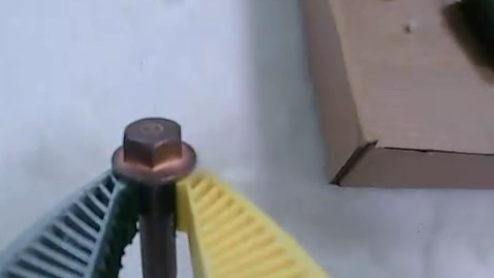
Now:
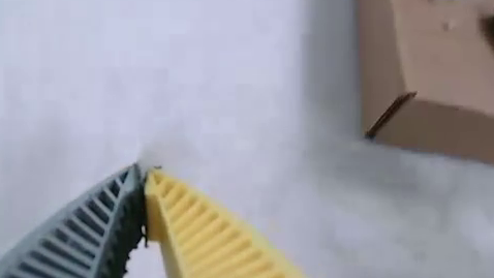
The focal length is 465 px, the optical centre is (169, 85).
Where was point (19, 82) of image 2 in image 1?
out of view
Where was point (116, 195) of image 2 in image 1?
on the gripper
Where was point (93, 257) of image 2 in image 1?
on the gripper
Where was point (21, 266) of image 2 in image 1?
on the gripper
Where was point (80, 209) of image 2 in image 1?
on the gripper
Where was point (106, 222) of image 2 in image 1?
on the gripper
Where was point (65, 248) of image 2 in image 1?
on the gripper
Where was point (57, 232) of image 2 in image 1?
on the gripper
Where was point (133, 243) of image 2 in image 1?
on the gripper
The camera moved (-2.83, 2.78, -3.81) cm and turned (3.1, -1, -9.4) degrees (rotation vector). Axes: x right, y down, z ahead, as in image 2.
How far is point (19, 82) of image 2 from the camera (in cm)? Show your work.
In image 1: out of view, so can't triangulate
Estimated depth ≈ 28.2 cm
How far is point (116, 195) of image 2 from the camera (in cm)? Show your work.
In image 1: it moves with the camera, so can't triangulate
Estimated depth ≈ 12.3 cm
